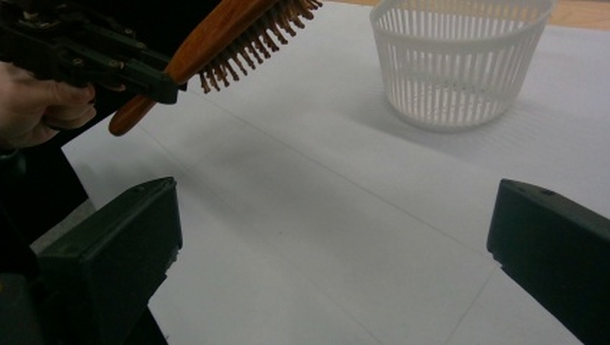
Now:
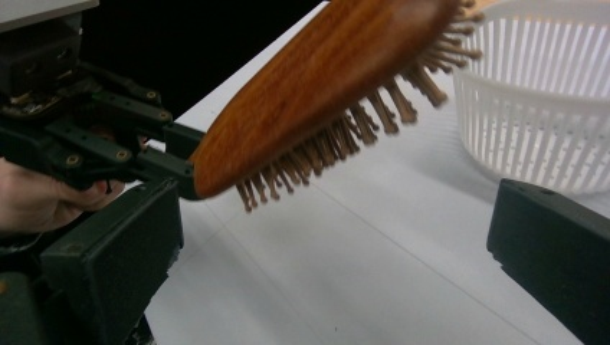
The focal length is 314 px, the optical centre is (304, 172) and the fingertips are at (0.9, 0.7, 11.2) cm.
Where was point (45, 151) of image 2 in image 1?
[57, 52]
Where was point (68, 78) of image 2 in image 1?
[64, 9]
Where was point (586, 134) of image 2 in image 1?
[473, 89]
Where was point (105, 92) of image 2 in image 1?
[92, 25]
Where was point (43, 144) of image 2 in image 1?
[56, 47]
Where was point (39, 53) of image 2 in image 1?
out of view
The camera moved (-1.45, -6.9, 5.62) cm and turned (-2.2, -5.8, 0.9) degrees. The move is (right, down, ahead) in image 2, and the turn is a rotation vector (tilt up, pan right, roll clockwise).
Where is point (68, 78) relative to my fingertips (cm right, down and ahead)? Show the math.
Match in image 1: (64, 9)
Lens distortion: small
With the camera's turn undone = (64, 9) rotated by (2.2, 5.8, -0.9) degrees = (104, 9)
Parallax in y = 9 - 78 = -69 px
Pixels from centre = 9 - 172 = -163 px
Depth = (focal length * move down - pixels from centre * move ahead) / parallax = (314 * (-6.9) - (-163) * 5.62) / (-69) = (-2166.6 - (-916.06)) / (-69) = -1250.54 / (-69) = 18.1 cm
Right of the camera: about -13.8 cm
Down from the camera: about -5.5 cm
From the fingertips = (right, down, depth) - fingertips = (-13.8, -5.5, 18.1) - (0.9, 0.7, 11.2) = (-14.7, -6.2, 6.9) cm
Is that point where the fingertips would close? no
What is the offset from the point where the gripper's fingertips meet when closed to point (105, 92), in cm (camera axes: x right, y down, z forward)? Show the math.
Match in image 1: (92, 25)
Lens distortion: small
With the camera's turn undone = (92, 25) rotated by (2.2, 5.8, -0.9) degrees = (130, 22)
Parallax in y = 22 - 92 = -70 px
Pixels from centre = 22 - 172 = -150 px
Depth = (focal length * move down - pixels from centre * move ahead) / parallax = (314 * (-6.9) - (-150) * 5.62) / (-70) = (-2166.6 - (-843)) / (-70) = -1323.6 / (-70) = 18.9 cm
Right of the camera: about -12.1 cm
Down from the camera: about -4.9 cm
From the fingertips = (right, down, depth) - fingertips = (-12.1, -4.9, 18.9) - (0.9, 0.7, 11.2) = (-13.0, -5.6, 7.7) cm
Is that point where the fingertips would close? no
